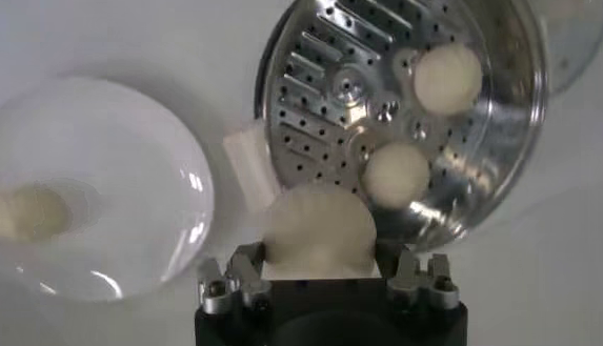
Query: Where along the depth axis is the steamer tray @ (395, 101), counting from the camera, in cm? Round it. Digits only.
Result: 40
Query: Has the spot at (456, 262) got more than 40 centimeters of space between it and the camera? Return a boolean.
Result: true
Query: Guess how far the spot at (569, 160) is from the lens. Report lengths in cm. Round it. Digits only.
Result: 66
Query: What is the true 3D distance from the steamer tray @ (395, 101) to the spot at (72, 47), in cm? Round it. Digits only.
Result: 41
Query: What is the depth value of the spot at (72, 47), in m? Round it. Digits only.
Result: 0.44
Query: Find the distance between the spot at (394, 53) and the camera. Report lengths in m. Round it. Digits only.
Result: 0.38
